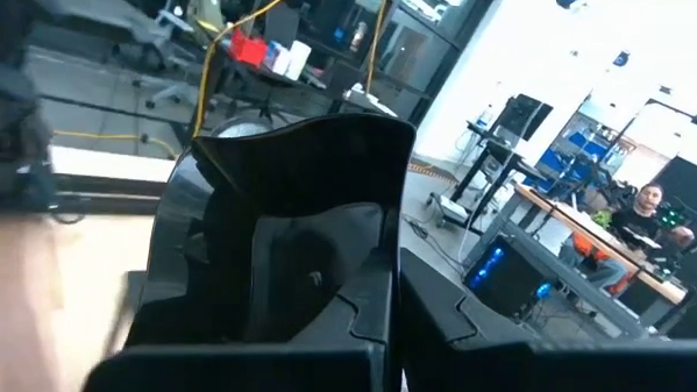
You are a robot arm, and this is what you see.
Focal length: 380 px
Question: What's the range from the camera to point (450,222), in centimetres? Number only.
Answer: 383.2

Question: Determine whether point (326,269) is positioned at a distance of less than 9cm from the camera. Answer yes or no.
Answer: No.

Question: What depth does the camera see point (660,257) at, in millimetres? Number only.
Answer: 2536

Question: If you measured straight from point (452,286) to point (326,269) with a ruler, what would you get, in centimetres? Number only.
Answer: 5.8

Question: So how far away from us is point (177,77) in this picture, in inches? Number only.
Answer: 129.0

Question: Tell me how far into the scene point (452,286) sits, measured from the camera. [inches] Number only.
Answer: 3.0

